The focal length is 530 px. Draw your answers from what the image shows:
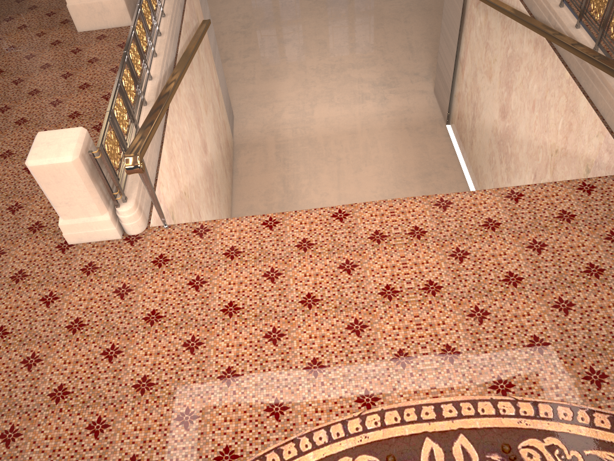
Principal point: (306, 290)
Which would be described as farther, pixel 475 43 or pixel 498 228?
pixel 475 43

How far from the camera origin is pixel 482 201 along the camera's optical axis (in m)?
4.20

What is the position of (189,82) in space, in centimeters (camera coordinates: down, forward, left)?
(-258, 654, 145)

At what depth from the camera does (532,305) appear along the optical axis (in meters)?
3.58

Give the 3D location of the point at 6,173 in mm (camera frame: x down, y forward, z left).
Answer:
(-1108, 4990, 2841)

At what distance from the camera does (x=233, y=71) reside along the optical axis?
447 inches

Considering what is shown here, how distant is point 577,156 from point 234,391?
4.07m

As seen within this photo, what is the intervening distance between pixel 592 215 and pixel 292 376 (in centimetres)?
260

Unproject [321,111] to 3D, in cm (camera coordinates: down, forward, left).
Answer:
(-347, 1019, -28)

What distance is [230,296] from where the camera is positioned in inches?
152

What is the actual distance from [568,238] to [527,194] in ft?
1.70

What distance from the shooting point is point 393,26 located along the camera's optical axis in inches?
468

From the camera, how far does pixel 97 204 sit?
160 inches

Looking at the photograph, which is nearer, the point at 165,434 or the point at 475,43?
the point at 165,434

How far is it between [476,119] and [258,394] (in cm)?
641

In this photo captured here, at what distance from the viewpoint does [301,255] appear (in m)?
4.04

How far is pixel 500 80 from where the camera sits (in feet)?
22.7

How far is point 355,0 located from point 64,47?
8.64m

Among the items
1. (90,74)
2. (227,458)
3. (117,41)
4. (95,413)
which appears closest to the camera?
(227,458)

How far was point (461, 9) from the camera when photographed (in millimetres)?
7972

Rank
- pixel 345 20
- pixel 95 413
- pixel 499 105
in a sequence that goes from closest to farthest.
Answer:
1. pixel 95 413
2. pixel 499 105
3. pixel 345 20

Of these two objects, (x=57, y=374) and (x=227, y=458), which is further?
(x=57, y=374)

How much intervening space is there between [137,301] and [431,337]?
7.00 feet
